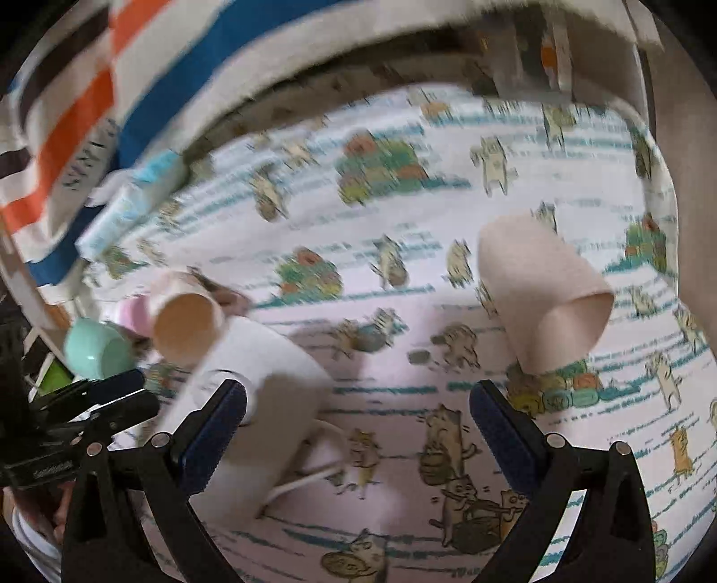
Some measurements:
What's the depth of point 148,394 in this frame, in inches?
It's roughly 5.2in from the lens.

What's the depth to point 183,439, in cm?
The depth is 6.4cm.

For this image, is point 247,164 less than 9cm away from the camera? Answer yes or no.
no

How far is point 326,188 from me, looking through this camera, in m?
0.220m from the camera.

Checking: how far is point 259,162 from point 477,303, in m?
Estimated: 0.226m.

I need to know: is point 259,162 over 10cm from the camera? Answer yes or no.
yes

